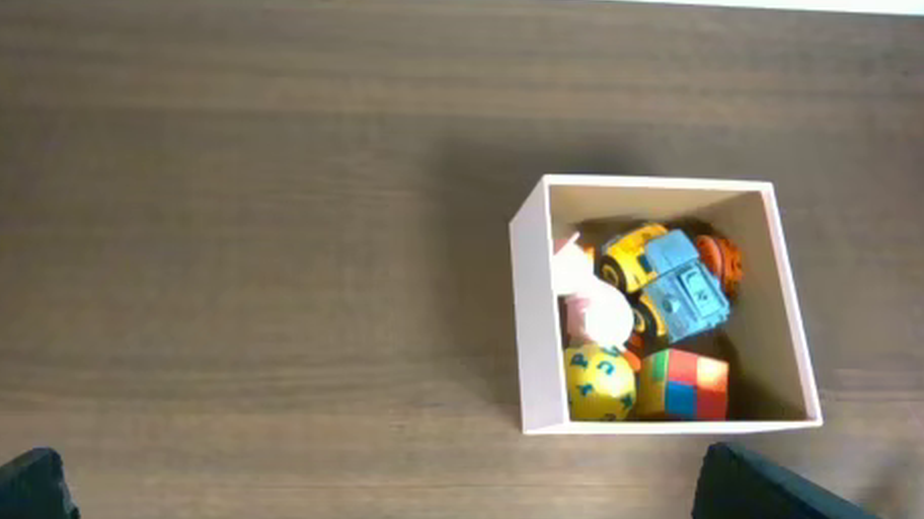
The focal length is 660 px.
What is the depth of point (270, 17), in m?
0.65
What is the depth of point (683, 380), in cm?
50.8
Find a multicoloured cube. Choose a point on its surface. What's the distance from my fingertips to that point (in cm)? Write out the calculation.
Where the fingertips would meet: pixel (384, 482), depth ≈ 9.5 cm
Multicoloured cube: pixel (683, 378), depth ≈ 50.8 cm
Forward = object depth - fingertip depth = 50.8 - 9.5 = 41.3 cm
Right of the fingertips ≈ 22.8 cm
Down from the fingertips ≈ 6.6 cm
Straight-line distance = √(forward² + right² + down²) = √(41.3² + 22.8² + 6.6²) = 47.6 cm
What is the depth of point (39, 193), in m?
0.57
